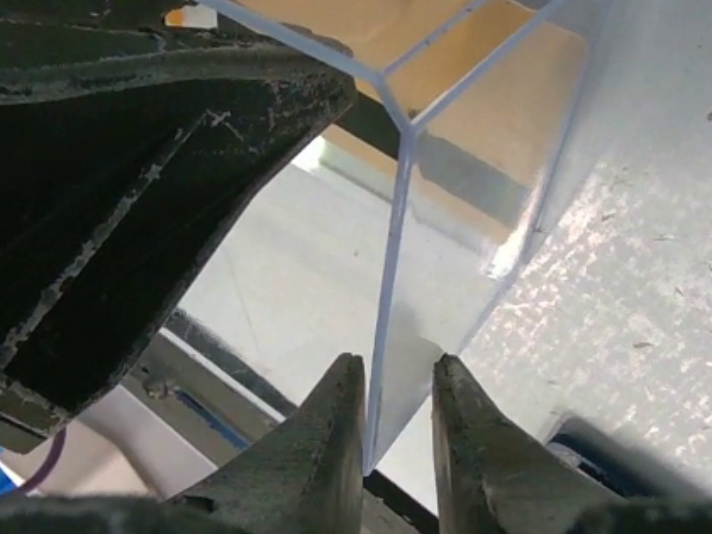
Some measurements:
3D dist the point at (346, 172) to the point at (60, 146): 3.7 inches.
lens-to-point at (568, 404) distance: 7.6 inches.
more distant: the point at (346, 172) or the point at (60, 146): The point at (346, 172).
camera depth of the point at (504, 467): 3.4 inches.
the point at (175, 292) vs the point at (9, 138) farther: The point at (175, 292).
